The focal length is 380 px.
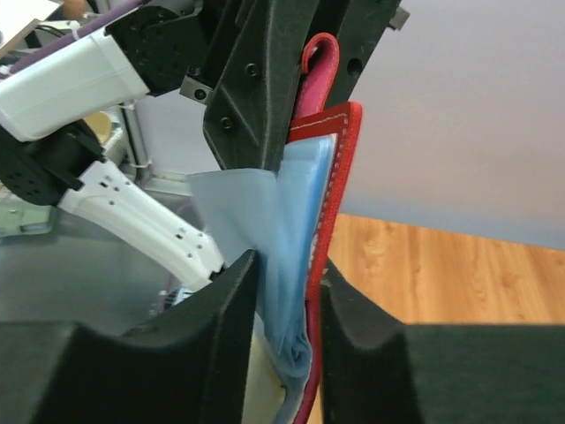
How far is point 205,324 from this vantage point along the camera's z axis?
0.08 metres

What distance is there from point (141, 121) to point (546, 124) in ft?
2.39

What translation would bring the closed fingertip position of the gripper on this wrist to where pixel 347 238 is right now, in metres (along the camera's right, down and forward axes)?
(0.126, 0.034, 0.590)

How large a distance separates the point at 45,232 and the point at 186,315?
74.0 cm

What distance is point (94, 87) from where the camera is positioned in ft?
1.04

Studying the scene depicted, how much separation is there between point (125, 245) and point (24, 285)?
162 mm

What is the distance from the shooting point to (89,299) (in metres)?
0.62

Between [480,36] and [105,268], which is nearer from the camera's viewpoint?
[480,36]

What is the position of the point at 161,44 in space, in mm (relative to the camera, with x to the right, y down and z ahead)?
(-83, -114, 262)

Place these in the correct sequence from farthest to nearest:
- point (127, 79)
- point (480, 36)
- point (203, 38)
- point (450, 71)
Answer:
point (450, 71) → point (480, 36) → point (127, 79) → point (203, 38)

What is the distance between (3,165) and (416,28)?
548 mm

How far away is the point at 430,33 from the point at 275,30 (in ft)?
1.62

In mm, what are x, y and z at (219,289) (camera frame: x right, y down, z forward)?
(-17, 21, 103)

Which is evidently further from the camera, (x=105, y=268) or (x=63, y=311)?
(x=105, y=268)

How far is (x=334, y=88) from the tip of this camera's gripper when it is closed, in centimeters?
7.6

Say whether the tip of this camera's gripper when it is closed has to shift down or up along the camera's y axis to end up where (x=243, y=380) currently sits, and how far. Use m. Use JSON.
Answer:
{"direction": "down", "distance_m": 0.030}

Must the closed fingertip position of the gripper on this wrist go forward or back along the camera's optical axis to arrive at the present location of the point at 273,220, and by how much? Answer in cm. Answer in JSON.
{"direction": "back", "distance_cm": 2.1}

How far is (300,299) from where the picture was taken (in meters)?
0.12

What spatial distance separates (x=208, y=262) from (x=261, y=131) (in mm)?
352

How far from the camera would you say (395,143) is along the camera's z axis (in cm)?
68.7

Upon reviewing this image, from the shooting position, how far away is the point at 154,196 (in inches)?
30.97

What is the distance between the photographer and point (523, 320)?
636 millimetres

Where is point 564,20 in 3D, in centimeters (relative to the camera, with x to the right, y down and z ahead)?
(39.3, -26.6, 50.3)

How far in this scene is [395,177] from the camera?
0.74m

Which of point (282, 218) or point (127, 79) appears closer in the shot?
point (282, 218)

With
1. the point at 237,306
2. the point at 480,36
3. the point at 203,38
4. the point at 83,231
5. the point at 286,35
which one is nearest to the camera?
the point at 237,306

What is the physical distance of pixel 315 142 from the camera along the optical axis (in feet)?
0.38
